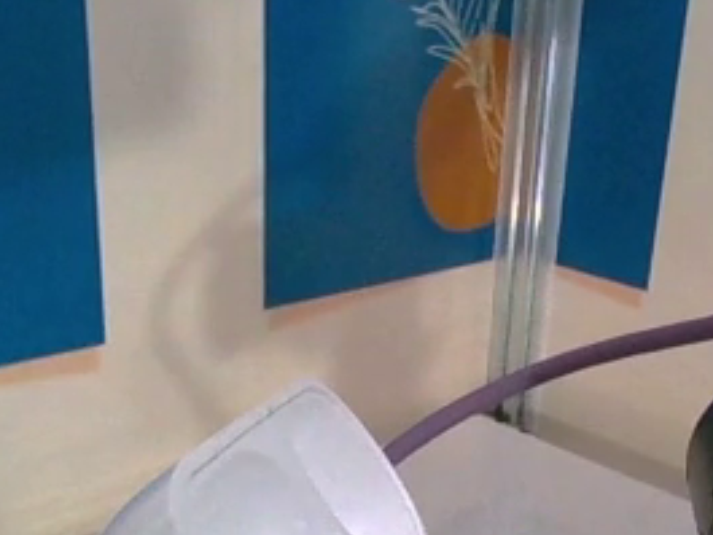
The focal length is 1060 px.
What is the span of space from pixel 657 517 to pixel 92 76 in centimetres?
48.3

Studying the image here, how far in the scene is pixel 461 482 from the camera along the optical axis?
2.618 ft

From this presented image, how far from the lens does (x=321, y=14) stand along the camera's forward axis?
761mm

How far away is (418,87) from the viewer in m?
0.839

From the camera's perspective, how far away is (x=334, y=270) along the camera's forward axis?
81.9cm

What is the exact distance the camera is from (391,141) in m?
0.830

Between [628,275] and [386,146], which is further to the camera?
[628,275]

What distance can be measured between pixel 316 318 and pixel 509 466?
0.631 feet

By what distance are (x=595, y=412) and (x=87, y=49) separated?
0.525m

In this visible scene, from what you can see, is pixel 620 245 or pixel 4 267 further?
pixel 620 245

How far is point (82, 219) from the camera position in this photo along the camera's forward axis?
26.39 inches

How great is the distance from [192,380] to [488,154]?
0.328 meters

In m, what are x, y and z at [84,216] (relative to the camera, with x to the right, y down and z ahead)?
(-0.161, -0.029, 0.671)

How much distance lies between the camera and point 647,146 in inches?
33.68

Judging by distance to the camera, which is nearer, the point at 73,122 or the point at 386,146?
the point at 73,122

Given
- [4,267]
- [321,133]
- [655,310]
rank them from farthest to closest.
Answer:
1. [655,310]
2. [321,133]
3. [4,267]

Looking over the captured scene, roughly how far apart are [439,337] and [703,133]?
0.914ft

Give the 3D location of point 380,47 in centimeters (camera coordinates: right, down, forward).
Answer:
(2.0, -15.9, 80.4)

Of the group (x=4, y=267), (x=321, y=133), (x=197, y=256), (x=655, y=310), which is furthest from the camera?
(x=655, y=310)

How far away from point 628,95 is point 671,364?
224 mm

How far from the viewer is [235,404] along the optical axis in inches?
30.63

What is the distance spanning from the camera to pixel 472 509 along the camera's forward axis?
2.475ft

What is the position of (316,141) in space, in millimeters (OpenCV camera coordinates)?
(-26, -88, 780)
